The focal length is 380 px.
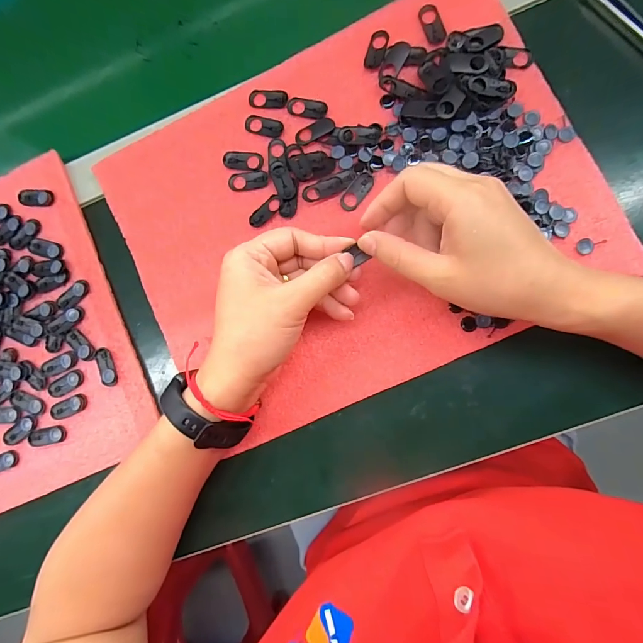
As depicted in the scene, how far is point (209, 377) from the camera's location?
0.227 m

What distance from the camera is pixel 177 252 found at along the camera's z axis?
30.2 cm

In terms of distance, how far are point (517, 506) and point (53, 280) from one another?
0.388 meters

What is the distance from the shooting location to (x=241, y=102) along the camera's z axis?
300 millimetres

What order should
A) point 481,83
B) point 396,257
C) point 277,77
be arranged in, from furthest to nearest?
1. point 277,77
2. point 481,83
3. point 396,257

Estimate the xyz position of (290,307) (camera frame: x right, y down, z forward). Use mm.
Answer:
(-18, -8, 219)

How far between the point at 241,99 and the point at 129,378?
24.0 cm

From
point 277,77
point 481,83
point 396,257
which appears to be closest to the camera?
point 396,257

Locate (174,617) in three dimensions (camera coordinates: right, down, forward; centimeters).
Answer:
(-26.1, 52.6, 67.4)

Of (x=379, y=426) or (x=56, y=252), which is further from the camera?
(x=56, y=252)

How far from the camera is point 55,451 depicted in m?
0.309

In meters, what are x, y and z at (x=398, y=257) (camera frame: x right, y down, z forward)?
(0.046, -0.039, 0.227)

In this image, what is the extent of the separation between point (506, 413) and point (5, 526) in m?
0.413

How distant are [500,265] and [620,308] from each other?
0.213 feet

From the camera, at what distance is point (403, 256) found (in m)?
0.225

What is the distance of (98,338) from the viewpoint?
309mm

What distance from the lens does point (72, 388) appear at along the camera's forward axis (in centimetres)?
30.9

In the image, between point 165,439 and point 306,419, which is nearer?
point 165,439

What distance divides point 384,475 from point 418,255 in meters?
0.165

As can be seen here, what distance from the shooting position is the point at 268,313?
0.718 ft

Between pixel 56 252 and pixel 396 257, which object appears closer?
pixel 396 257

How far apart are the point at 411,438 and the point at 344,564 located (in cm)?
9.6

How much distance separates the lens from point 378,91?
29.0 centimetres
